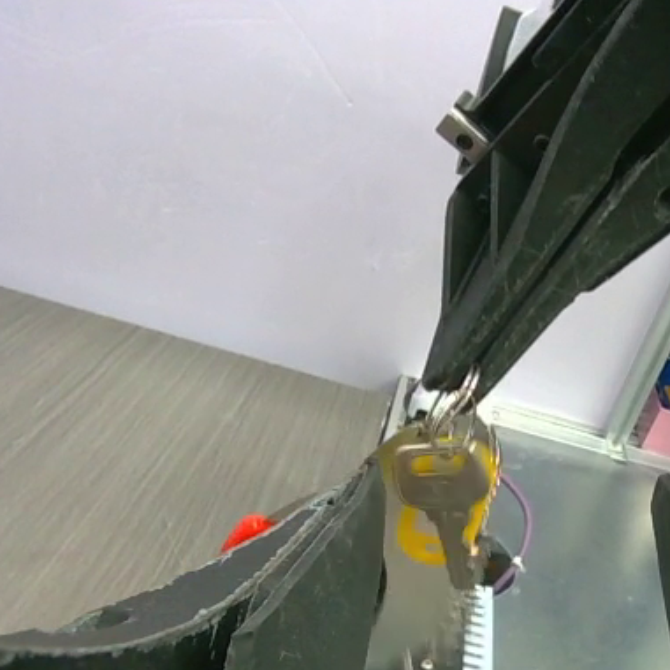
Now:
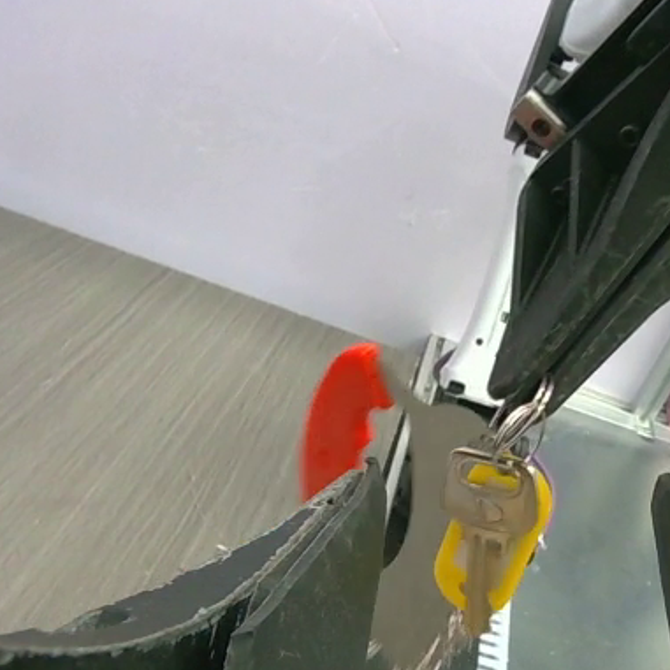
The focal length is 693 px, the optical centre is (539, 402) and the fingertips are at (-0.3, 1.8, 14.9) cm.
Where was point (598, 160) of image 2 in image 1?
[520, 173]
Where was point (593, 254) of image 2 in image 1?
[510, 250]
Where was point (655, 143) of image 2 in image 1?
[559, 147]
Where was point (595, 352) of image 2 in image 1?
[518, 341]
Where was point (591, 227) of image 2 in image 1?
[510, 229]
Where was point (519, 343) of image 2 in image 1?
[448, 338]
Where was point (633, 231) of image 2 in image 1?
[546, 228]
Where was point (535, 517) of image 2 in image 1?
[482, 490]
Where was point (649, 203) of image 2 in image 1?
[559, 202]
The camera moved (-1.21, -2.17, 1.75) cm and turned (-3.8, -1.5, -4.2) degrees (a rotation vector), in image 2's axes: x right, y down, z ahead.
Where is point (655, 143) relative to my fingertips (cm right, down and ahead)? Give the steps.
Same point in image 1: (559, 147)
Lens distortion: small
Without the rotation = (559, 147) rotated by (3.8, 1.5, 4.2) degrees = (599, 96)
Shift in x = 599 - 655 = -56 px
Pixels from centre = 599 - 539 = 60 px
Depth = (focal length · move right - pixels from centre · move ahead) / shift = (693 · (-1.21) - 60 · 1.75) / (-56) = (-838.53 - 105) / (-56) = -943.53 / (-56) = 16.8 cm
Right of the camera = (x - centre x) · depth / focal length = (655 - 539) · 16.8 / 693 = 2.8 cm
Down from the camera = (y - centre y) · depth / focal length = (143 - 402) · 16.8 / 693 = -6.3 cm
Offset = (right, down, depth) - fingertips = (2.8, -6.3, 16.8) - (-0.3, 1.8, 14.9) = (3.1, -8.1, 1.9) cm
Between the fingers? no
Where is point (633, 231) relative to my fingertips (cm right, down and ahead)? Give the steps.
Same point in image 1: (546, 228)
Lens distortion: small
Without the rotation = (546, 228) rotated by (3.8, 1.5, 4.2) degrees = (579, 180)
Shift in x = 579 - 633 = -54 px
Pixels from centre = 579 - 539 = 40 px
Depth = (focal length · move right - pixels from centre · move ahead) / shift = (693 · (-1.21) - 40 · 1.75) / (-54) = (-838.53 - 70) / (-54) = -908.53 / (-54) = 16.8 cm
Right of the camera = (x - centre x) · depth / focal length = (633 - 539) · 16.8 / 693 = 2.3 cm
Down from the camera = (y - centre y) · depth / focal length = (231 - 402) · 16.8 / 693 = -4.1 cm
Offset = (right, down, depth) - fingertips = (2.3, -4.1, 16.8) - (-0.3, 1.8, 14.9) = (2.6, -5.9, 1.9) cm
Between the fingers? no
